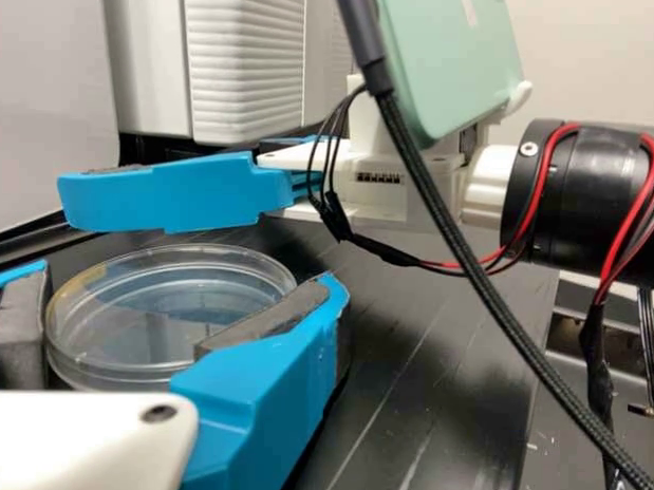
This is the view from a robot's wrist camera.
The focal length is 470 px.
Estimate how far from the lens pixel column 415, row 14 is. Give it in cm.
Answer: 12.8 cm
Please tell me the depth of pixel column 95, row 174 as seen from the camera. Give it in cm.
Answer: 21.5 cm
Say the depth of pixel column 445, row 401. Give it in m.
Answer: 0.174 m
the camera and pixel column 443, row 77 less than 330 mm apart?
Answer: yes
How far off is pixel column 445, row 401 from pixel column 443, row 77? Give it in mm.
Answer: 111 mm
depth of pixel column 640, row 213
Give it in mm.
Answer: 148 mm
